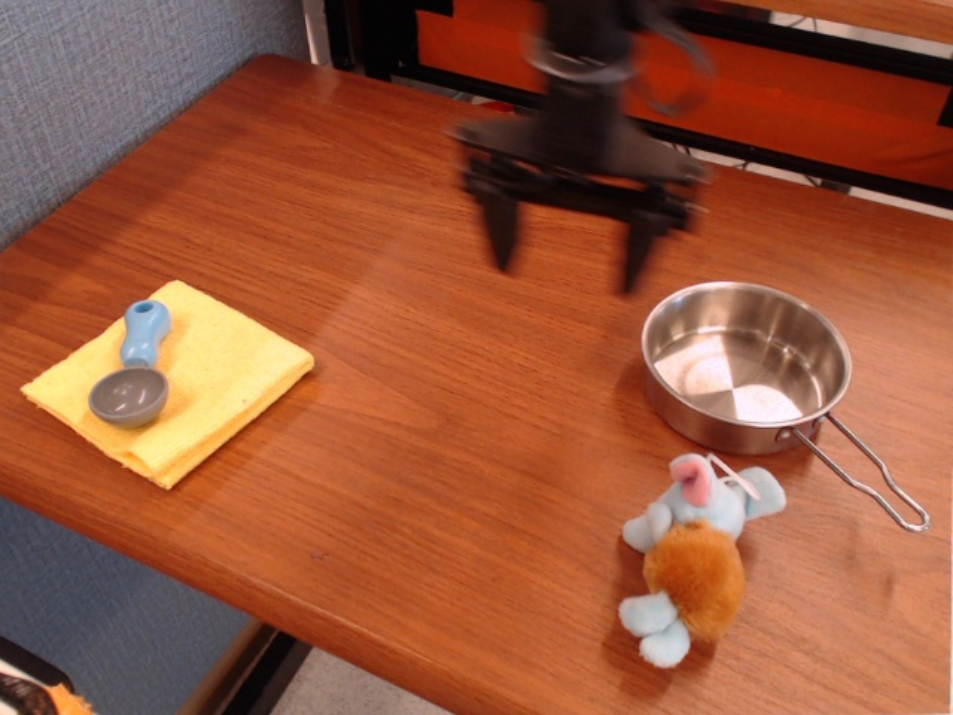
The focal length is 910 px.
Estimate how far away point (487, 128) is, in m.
0.367
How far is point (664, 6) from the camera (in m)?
0.310
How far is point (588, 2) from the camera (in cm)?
29.8
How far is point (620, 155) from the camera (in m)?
0.355
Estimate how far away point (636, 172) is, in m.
0.348
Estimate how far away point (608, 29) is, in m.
0.302
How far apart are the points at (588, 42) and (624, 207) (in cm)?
7.8
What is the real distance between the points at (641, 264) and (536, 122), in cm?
7.2
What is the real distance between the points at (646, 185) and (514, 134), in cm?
5.8
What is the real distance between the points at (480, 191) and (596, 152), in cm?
5.3
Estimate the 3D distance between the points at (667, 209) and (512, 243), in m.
0.078
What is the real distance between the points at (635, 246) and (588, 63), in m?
0.082
